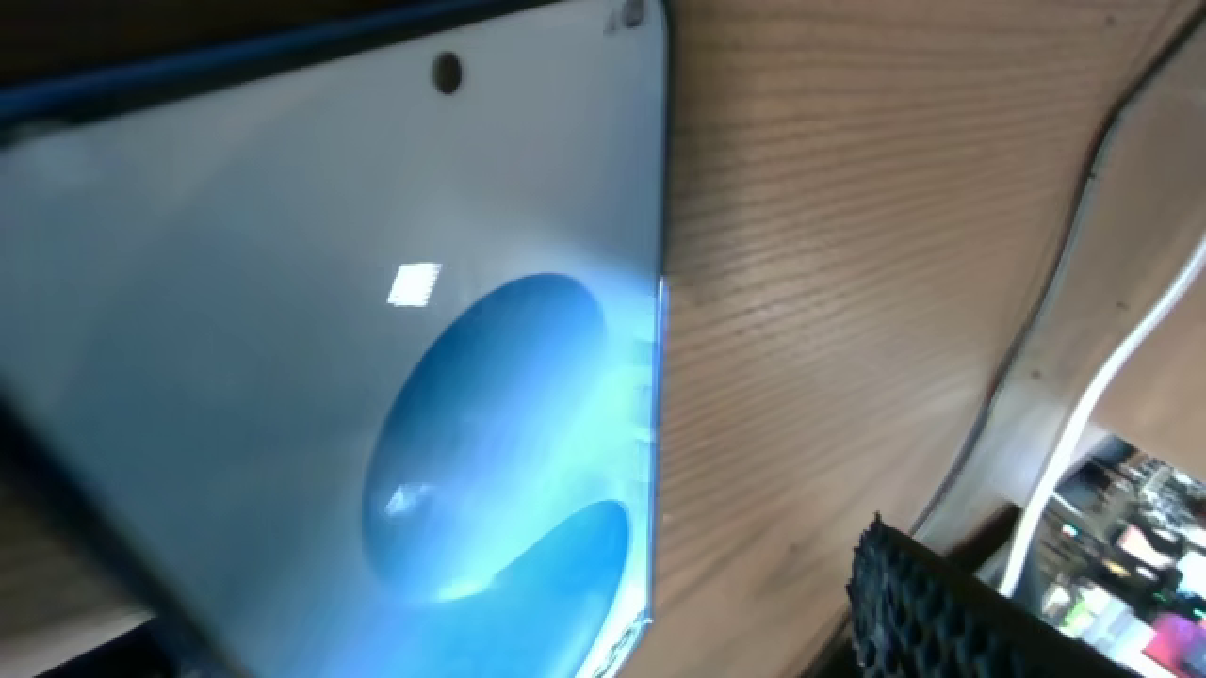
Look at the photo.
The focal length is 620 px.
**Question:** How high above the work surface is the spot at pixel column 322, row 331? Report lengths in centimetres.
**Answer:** about 0.0 cm

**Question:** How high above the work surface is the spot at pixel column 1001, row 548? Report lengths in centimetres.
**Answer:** about 1.9 cm

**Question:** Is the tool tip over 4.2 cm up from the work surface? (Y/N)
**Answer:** N

